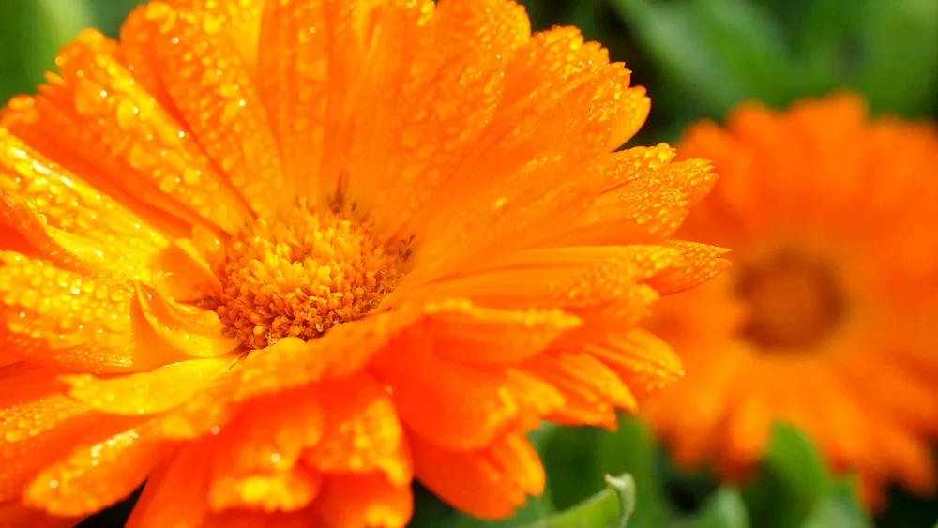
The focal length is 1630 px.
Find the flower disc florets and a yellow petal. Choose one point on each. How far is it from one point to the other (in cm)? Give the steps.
Flower disc florets: at (300, 277), depth ≈ 15.0 cm
Yellow petal: at (148, 387), depth ≈ 12.7 cm
Offset across the image ≈ 1.3 cm
Depth offset = 15.0 - 12.7 = 2.3 cm
Total distance = sqrt(offset across the image^2 + depth offset^2) = sqrt(1.3^2 + 2.3^2) = 2.6 cm
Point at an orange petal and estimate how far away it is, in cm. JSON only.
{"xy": [559, 277], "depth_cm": 12.5}
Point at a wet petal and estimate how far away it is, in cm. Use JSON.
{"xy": [133, 136], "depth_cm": 14.2}
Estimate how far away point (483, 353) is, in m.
0.12
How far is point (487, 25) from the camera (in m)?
0.14
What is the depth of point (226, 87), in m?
0.14
